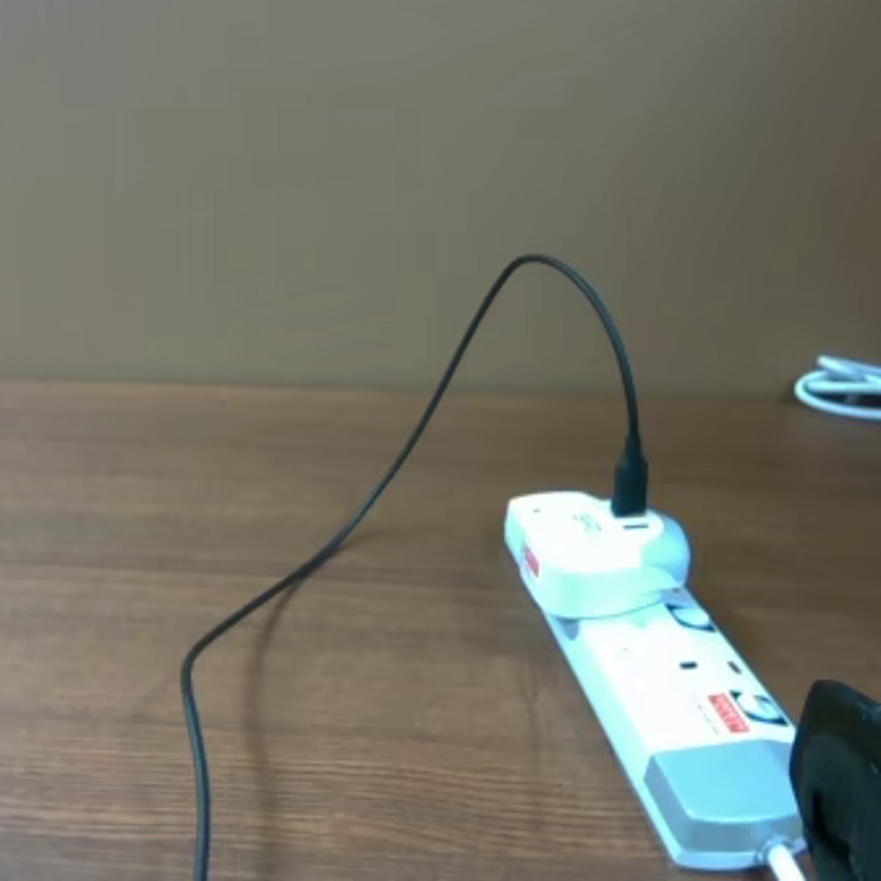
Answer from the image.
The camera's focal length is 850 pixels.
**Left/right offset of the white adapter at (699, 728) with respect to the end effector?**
Probably 0.114 m to the right.

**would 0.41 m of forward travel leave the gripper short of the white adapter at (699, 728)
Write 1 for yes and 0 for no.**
0

